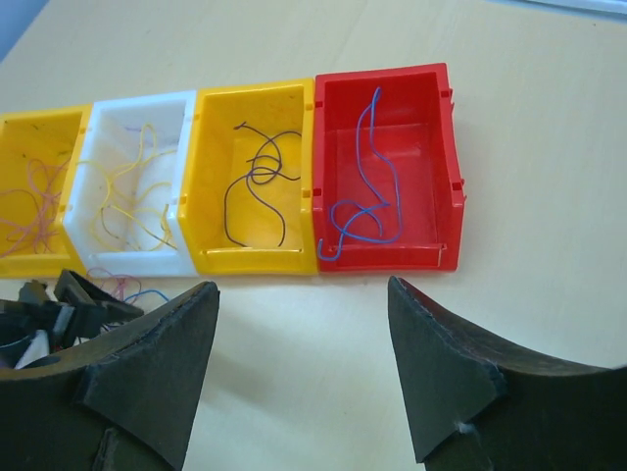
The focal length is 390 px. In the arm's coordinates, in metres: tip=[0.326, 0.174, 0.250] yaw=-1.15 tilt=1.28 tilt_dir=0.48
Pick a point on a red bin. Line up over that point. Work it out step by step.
Red bin: pixel (447, 147)
Where the gripper would land: (357, 354)
Error right in the picture ≈ 0.088 m
Error up in the picture ≈ 0.148 m
Picture right, in the arm's axes = (cos(yaw), sin(yaw)) = (cos(-1.15), sin(-1.15)) = (0.408, -0.913)
Picture up, in the arm's axes = (-sin(yaw), cos(yaw)) = (0.913, 0.408)
Move = error right × picture right + error up × picture up = 0.088 × (0.408, -0.913) + 0.148 × (0.913, 0.408) = (0.171, -0.020) m
New position = tip + move = (0.326, 0.174) + (0.171, -0.020) = (0.497, 0.154) m
Distance to move = √(0.171² + (-0.020)²) = 0.172 m
Lined up before moving (within 0.02 m)? 0.172 ≥ 0.02, so no
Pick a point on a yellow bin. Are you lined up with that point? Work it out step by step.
Yellow bin: pixel (257, 261)
Where the gripper would land: (357, 354)
Error right in the picture ≈ -0.084 m
Error up in the picture ≈ 0.079 m
Picture right, in the arm's axes = (cos(yaw), sin(yaw)) = (cos(-1.15), sin(-1.15)) = (0.408, -0.913)
Picture up, in the arm's axes = (-sin(yaw), cos(yaw)) = (0.913, 0.408)
Move = error right × picture right + error up × picture up = -0.084 × (0.408, -0.913) + 0.079 × (0.913, 0.408) = (0.038, 0.109) m
New position = tip + move = (0.326, 0.174) + (0.038, 0.109) = (0.364, 0.283) m
Distance to move = √(0.038² + 0.109²) = 0.115 m
Lined up (within 0.02 m)? 0.115 ≥ 0.02, so no
